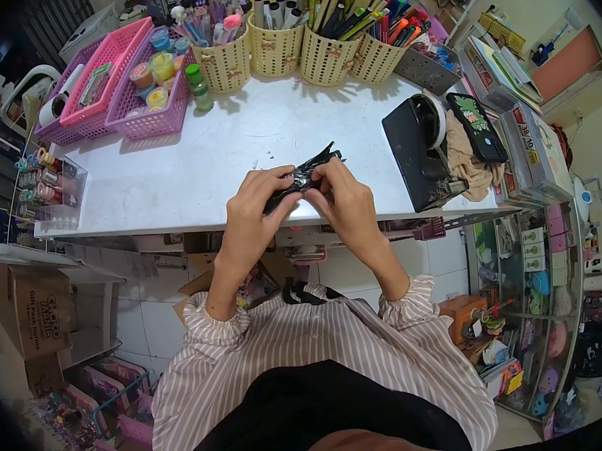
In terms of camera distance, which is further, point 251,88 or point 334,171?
point 251,88

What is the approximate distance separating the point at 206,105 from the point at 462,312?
1639 mm

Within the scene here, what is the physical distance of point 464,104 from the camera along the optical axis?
319 millimetres

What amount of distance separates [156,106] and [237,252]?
0.246m

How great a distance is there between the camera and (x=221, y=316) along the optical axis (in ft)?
0.946

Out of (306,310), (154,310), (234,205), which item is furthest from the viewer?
(154,310)

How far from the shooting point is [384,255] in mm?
279

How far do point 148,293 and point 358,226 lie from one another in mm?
1415

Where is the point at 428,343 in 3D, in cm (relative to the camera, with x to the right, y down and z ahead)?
(17.3, 16.4, 25.4)

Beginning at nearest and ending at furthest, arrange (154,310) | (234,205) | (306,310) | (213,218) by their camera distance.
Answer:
(234,205)
(213,218)
(306,310)
(154,310)

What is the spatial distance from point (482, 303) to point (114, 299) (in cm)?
249.2

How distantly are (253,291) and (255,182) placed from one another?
98.2 cm

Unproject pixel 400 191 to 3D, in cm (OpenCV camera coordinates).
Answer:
(14.4, -4.9, 31.3)

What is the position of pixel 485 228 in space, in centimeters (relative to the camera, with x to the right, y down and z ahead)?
(128.9, 3.2, 124.7)

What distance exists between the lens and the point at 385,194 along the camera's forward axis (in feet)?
1.014

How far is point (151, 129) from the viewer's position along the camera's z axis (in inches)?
10.53

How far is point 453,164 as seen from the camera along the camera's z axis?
313 millimetres

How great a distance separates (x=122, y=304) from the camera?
1.095 metres

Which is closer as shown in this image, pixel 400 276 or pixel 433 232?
pixel 400 276

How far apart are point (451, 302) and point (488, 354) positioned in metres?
0.497

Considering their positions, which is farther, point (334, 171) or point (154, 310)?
point (154, 310)

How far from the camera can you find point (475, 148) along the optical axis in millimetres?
294

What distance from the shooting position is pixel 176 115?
0.881 ft
